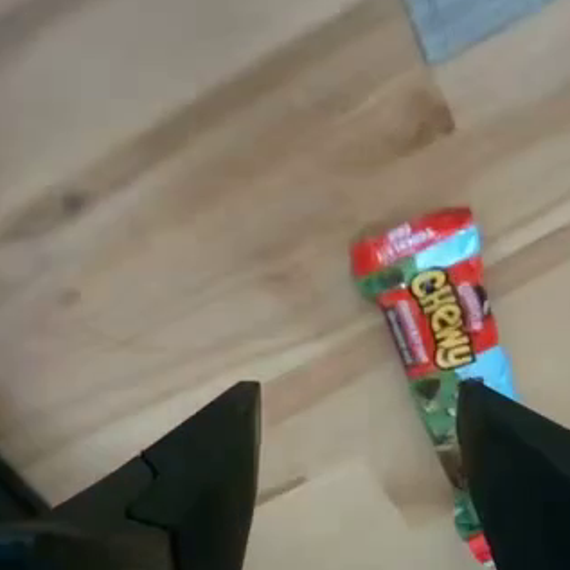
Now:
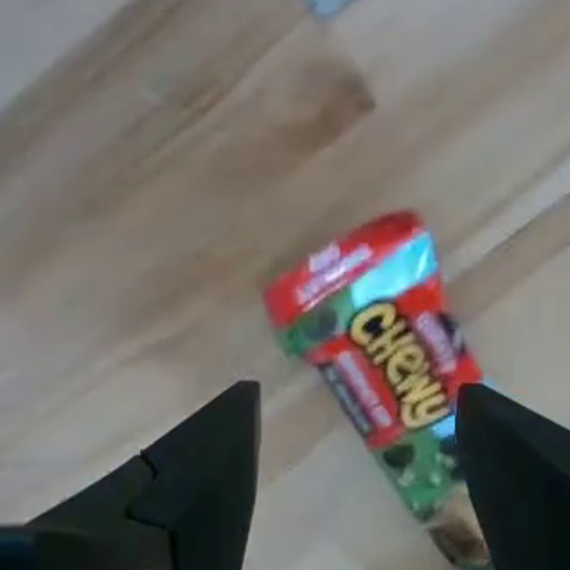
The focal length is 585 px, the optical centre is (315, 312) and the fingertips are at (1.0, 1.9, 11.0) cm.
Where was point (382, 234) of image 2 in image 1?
[443, 222]
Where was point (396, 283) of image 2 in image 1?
[449, 258]
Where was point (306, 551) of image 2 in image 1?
[339, 459]
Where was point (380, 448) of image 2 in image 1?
[415, 378]
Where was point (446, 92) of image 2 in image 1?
[507, 128]
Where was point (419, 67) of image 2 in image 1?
[491, 108]
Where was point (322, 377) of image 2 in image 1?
[384, 317]
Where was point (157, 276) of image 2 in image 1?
[279, 225]
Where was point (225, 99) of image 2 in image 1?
[353, 110]
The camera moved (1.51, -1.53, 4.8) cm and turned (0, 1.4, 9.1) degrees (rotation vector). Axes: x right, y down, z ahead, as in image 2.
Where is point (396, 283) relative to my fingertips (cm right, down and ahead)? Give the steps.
In image 1: (449, 258)
Lens distortion: small
With the camera's turn undone = (449, 258) rotated by (0, -1.4, -9.1) degrees = (424, 239)
Disparity in y = 239 - 283 = -44 px
Pixels from centre = 239 - 312 = -73 px
Depth = (focal length * move down - pixels from centre * move ahead) / disparity = (585 * (-1.53) - (-73) * 4.8) / (-44) = (-895.05 - (-350.4)) / (-44) = -544.65 / (-44) = 12.4 cm
Right of the camera = (x - centre x) * depth / focal length = (396 - 315) * 12.4 / 585 = 1.7 cm
Down from the camera = (y - centre y) * depth / focal length = (283 - 312) * 12.4 / 585 = -0.6 cm
From the fingertips = (right, down, depth) - fingertips = (1.7, -0.6, 12.4) - (1.0, 1.9, 11.0) = (0.7, -2.5, 1.4) cm
Between the fingers? no
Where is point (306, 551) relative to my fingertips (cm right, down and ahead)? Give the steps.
In image 1: (339, 459)
Lens distortion: small
With the camera's turn undone = (339, 459) rotated by (0, -1.4, -9.1) degrees = (348, 454)
Disparity in y = 454 - 551 = -97 px
Pixels from centre = 454 - 312 = 142 px
Depth = (focal length * move down - pixels from centre * move ahead) / disparity = (585 * (-1.53) - 142 * 4.8) / (-97) = (-895.05 - 681.6) / (-97) = -1576.65 / (-97) = 16.3 cm
Right of the camera = (x - centre x) * depth / focal length = (306 - 315) * 16.3 / 585 = -0.3 cm
Down from the camera = (y - centre y) * depth / focal length = (551 - 312) * 16.3 / 585 = 6.7 cm
From the fingertips = (right, down, depth) - fingertips = (-0.3, 6.7, 16.3) - (1.0, 1.9, 11.0) = (-1.3, 4.8, 5.3) cm
Between the fingers? no
